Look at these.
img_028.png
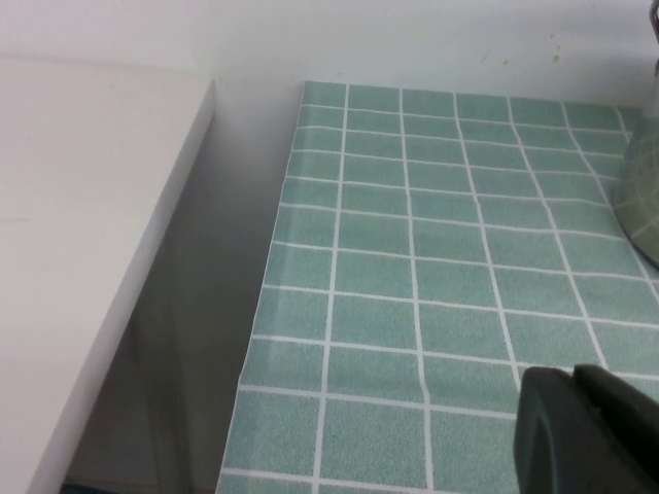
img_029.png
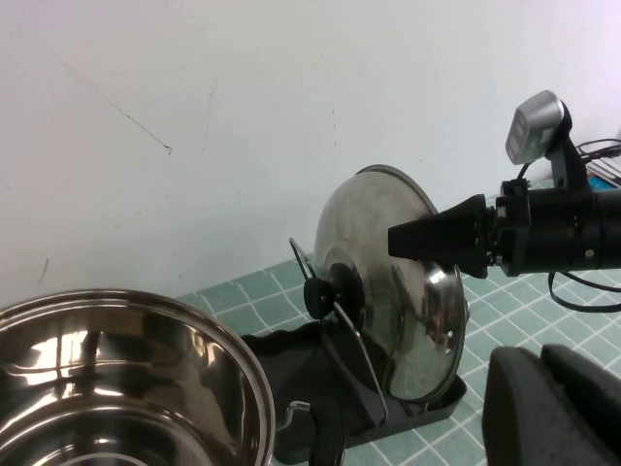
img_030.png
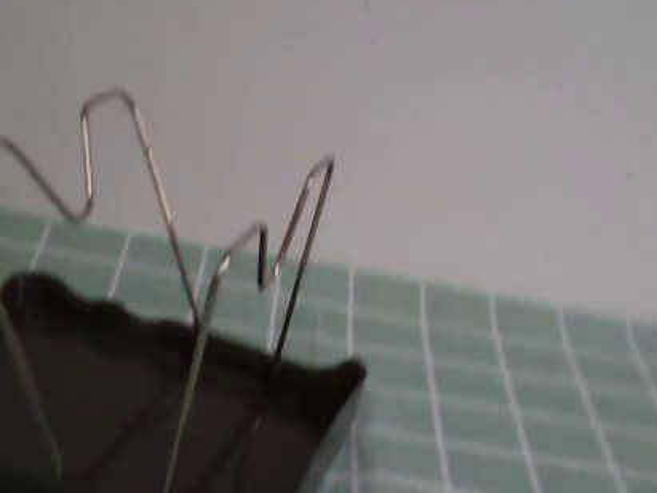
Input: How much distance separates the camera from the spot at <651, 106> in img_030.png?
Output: 0.582 meters
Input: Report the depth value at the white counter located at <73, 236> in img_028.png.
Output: 0.380 meters
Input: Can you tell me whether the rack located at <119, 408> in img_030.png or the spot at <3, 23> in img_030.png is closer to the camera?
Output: the rack located at <119, 408> in img_030.png
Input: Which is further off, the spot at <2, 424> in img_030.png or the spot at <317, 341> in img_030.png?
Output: the spot at <317, 341> in img_030.png
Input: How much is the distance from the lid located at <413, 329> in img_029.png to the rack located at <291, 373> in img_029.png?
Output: 0.204 meters
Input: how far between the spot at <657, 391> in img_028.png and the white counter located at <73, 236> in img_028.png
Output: 0.337 meters
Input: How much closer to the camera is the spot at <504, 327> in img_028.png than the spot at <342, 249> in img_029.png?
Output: 0.150 meters
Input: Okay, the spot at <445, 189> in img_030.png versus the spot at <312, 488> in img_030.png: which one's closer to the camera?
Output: the spot at <312, 488> in img_030.png
